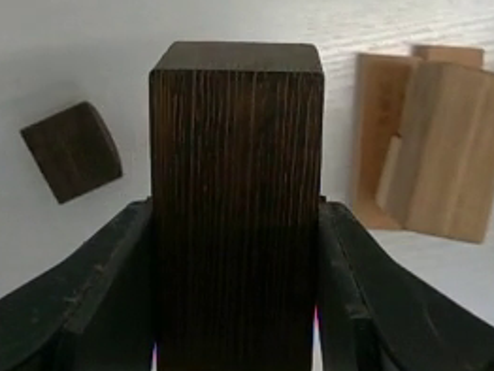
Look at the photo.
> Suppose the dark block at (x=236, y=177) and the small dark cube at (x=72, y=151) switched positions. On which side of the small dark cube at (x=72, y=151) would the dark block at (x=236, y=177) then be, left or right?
left
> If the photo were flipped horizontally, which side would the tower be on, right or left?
left
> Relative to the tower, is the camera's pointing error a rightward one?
no
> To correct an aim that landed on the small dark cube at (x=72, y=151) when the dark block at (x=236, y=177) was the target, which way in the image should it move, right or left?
right
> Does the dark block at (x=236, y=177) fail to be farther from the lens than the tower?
yes
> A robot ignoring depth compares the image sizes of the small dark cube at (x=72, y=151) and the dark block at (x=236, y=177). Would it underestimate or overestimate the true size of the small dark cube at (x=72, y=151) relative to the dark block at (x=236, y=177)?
underestimate
